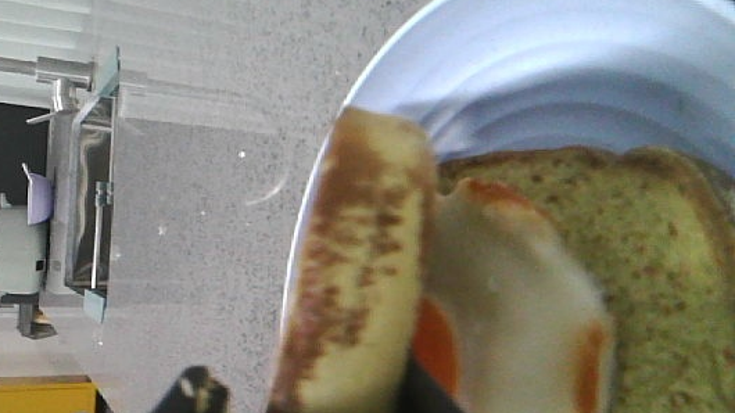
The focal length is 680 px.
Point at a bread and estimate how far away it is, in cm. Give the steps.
Position in the image: (357, 282)
Endpoints: (280, 339), (405, 363)
Size in the image = √((405 − 280)² + (363 − 339)²) = 127 px
True size ≈ 1.9 cm
Distance from the camera = focal length × true size ÷ size in the image = 680 × 1.9 ÷ 127 = 10.2 cm
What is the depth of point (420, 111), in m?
0.229
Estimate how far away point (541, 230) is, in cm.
15.6
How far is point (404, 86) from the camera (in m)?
0.227
